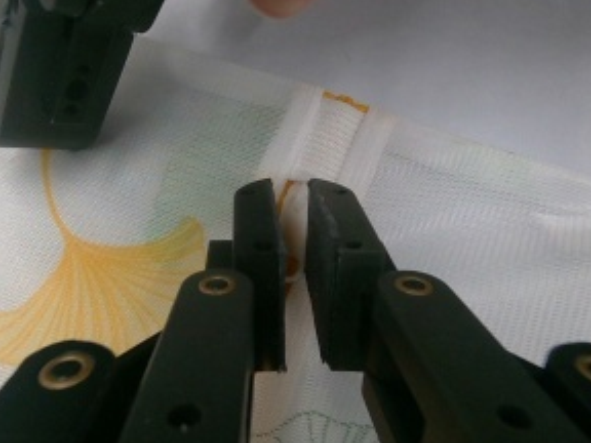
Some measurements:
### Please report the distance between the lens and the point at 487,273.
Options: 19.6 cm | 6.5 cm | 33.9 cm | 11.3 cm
11.3 cm

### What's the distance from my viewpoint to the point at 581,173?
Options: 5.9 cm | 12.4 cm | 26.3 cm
12.4 cm

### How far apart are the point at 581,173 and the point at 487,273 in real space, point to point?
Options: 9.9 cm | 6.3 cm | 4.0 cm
4.0 cm

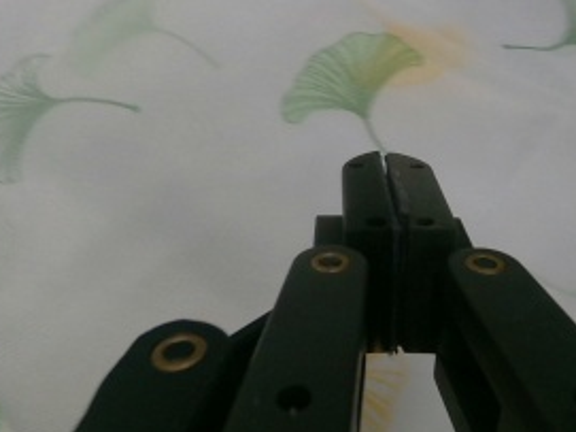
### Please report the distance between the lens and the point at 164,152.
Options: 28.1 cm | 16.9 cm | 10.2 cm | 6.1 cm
16.9 cm

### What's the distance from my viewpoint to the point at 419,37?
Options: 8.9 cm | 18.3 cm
18.3 cm

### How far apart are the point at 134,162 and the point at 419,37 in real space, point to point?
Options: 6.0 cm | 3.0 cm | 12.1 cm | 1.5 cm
12.1 cm

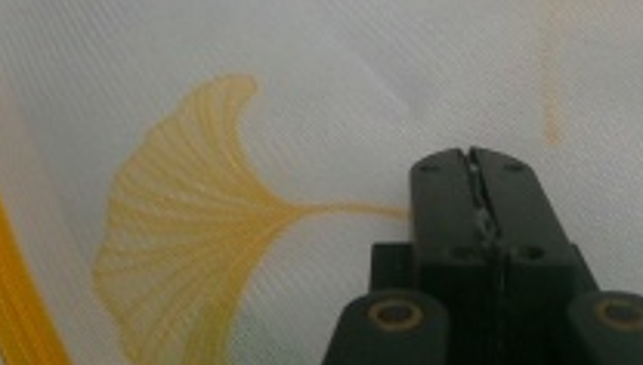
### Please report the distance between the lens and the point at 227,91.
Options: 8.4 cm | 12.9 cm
12.9 cm

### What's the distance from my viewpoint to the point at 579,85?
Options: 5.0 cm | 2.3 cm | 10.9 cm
10.9 cm

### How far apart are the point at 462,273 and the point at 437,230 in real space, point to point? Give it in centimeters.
0.8 cm.

